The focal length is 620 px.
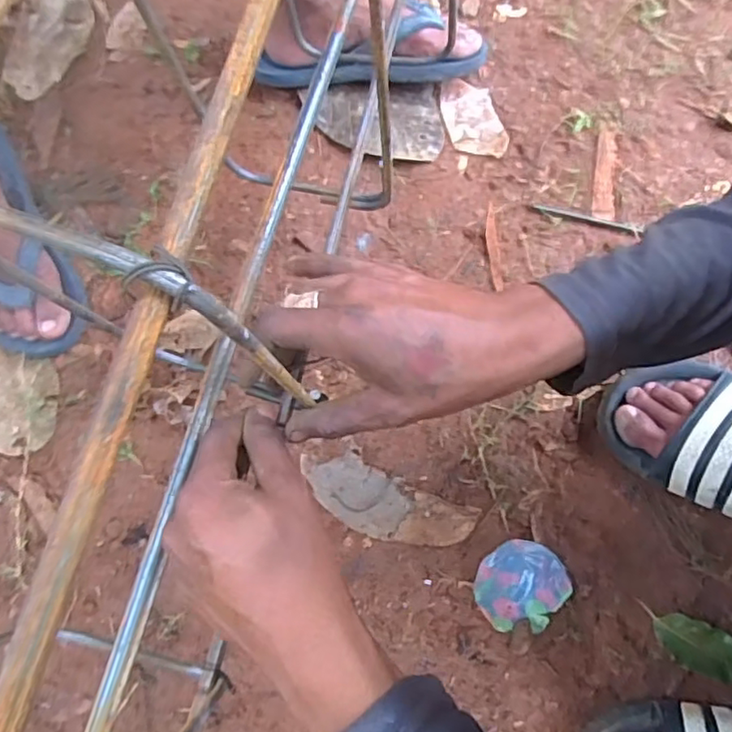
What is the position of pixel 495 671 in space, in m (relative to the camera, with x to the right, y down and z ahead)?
(0.105, 0.249, 0.501)

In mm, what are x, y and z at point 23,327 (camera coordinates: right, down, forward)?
(-320, -36, 576)

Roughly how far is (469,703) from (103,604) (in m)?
0.315

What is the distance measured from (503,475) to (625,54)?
1.601 feet

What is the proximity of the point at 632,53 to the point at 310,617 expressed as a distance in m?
0.693

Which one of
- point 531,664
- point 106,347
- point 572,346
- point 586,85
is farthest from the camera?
point 586,85

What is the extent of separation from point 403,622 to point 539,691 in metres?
0.119

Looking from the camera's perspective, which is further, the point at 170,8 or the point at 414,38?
the point at 170,8

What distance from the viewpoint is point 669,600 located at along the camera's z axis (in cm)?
51.2

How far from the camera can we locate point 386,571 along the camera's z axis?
0.524 metres

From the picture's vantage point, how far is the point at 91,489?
13.6cm

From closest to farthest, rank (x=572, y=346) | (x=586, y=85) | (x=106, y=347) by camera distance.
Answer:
1. (x=572, y=346)
2. (x=106, y=347)
3. (x=586, y=85)

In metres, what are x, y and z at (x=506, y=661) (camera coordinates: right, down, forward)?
(0.115, 0.242, 0.503)

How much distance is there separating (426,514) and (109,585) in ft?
0.923

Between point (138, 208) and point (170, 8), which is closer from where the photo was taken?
point (138, 208)

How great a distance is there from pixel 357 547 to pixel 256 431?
246 millimetres

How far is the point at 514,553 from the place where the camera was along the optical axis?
1.706 ft

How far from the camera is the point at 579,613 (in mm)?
513

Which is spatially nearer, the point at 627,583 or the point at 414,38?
the point at 627,583

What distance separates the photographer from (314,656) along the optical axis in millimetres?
257

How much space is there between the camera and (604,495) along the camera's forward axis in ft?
1.793

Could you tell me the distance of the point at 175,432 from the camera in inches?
22.23

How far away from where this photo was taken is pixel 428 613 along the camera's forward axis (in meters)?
0.514
